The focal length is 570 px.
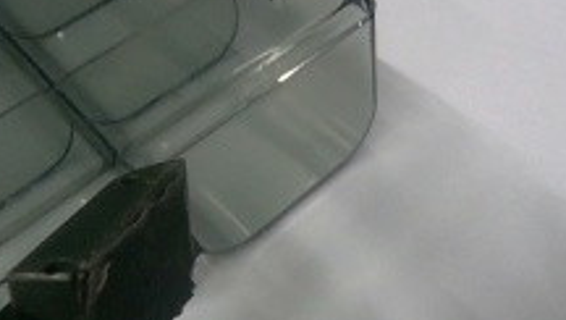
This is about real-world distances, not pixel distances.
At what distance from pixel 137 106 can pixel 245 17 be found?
0.045 meters

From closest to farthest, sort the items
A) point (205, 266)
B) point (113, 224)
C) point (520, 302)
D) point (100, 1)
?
point (113, 224)
point (520, 302)
point (205, 266)
point (100, 1)

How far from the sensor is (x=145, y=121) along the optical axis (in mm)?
181

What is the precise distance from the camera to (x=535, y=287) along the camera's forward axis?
130 millimetres

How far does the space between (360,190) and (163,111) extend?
68 millimetres

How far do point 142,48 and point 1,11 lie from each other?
0.067 m

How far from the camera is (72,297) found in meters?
0.066

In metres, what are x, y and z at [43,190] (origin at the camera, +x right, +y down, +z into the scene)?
(-0.068, 0.009, 0.171)

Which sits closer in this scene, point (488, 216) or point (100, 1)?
point (488, 216)

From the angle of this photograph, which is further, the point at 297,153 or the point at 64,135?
the point at 64,135

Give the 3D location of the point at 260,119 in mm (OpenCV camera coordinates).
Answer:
(-5, -9, 129)

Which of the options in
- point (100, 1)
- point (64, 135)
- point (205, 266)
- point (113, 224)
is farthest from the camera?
point (100, 1)

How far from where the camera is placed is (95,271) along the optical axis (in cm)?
6.8

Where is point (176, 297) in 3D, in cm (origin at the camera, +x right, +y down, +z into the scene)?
(-1.6, 2.1, 9.1)

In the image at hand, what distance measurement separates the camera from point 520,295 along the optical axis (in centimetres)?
13.0

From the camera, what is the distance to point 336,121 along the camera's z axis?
0.492 feet

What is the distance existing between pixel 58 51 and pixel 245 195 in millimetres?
104

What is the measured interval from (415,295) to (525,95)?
7.3 cm

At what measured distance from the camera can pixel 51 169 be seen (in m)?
0.176

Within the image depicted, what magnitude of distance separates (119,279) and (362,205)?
8.9cm

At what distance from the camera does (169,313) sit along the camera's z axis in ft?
0.288

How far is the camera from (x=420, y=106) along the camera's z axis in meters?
0.169
